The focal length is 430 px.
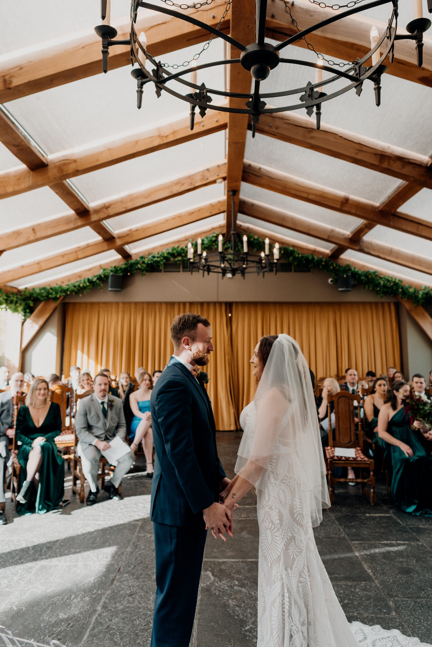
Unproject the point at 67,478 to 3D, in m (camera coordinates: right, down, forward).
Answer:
(-1.93, 2.01, 5.54)

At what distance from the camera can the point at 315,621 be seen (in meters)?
1.84

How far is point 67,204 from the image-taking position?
5994mm

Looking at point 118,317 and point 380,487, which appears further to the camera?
point 118,317

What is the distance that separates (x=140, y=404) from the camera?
19.7ft

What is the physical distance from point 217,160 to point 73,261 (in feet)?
11.1

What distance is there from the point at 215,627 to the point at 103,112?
4.55 m

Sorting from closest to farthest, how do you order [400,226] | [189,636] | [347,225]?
[189,636], [400,226], [347,225]

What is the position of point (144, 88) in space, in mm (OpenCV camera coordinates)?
(-745, -2460, 4443)

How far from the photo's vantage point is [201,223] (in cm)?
915

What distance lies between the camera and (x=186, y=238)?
9708mm

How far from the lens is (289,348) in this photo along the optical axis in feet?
7.22

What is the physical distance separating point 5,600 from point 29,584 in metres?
0.22

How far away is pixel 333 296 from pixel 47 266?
6.04 meters

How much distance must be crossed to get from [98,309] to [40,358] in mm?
1706

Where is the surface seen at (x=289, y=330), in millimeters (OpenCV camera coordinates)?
(1739, 155, 10115)

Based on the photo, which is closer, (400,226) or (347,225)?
(400,226)

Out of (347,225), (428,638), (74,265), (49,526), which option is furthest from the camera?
(74,265)

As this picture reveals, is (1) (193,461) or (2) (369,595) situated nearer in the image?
(1) (193,461)

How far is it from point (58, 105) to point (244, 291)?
19.9 feet

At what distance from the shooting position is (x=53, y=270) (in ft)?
29.2

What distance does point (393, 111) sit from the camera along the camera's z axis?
4.21m

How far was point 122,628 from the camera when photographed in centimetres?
232
